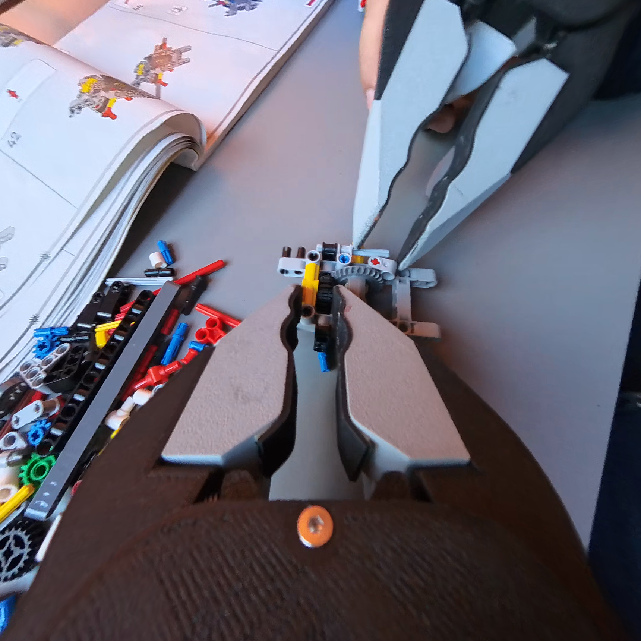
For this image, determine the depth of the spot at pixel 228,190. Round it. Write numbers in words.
Twenty-one centimetres
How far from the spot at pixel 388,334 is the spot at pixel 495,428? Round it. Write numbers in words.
Four centimetres
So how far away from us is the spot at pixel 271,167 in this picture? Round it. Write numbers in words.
Twenty-one centimetres
